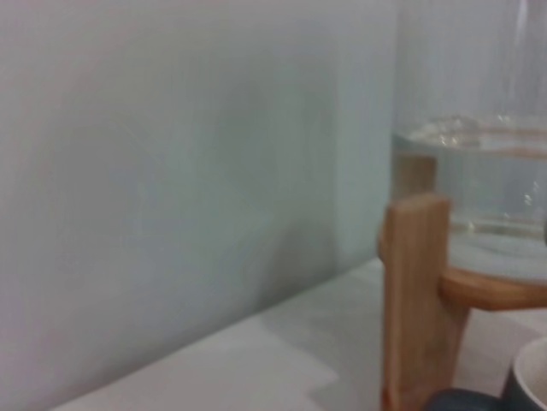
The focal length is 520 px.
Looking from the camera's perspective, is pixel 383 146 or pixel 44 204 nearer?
pixel 44 204

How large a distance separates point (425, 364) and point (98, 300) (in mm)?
210

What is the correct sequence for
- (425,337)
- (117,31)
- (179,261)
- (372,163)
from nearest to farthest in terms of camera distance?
(425,337) → (117,31) → (179,261) → (372,163)

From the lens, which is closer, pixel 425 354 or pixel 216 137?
pixel 425 354

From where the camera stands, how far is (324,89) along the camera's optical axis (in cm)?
45.6

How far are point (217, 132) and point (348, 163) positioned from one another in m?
0.162

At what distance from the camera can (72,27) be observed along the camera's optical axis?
11.74 inches

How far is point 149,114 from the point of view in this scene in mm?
344

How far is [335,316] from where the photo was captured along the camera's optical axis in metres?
0.424

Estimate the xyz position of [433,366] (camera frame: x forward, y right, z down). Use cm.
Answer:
(27.8, 8.8, 8.4)

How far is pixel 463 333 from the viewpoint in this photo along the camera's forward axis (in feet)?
0.936

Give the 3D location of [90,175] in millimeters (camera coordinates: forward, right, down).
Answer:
(326, -111, -20)

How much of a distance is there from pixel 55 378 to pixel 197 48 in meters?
0.238

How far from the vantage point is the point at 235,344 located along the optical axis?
388mm

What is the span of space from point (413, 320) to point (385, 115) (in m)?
0.304

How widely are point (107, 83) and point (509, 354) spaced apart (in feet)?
1.080

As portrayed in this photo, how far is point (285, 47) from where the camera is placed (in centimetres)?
41.4

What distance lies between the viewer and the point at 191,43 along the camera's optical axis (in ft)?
1.164

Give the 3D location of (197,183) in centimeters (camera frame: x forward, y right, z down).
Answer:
(38.4, -5.2, -1.8)

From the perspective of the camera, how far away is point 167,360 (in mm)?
370

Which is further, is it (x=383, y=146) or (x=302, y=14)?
(x=383, y=146)

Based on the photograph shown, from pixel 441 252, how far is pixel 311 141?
219mm

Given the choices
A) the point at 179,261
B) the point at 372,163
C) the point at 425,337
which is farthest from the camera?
the point at 372,163
